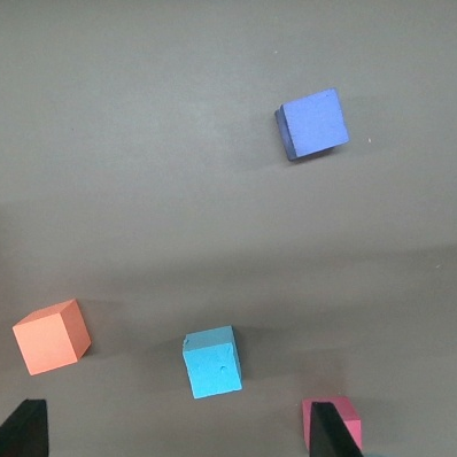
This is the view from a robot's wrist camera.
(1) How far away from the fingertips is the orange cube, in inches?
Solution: 15.2 inches
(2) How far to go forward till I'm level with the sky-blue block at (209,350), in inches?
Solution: 13.1 inches
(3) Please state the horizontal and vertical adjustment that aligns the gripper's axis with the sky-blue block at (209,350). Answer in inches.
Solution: right: 0.4 inches and down: 3.5 inches
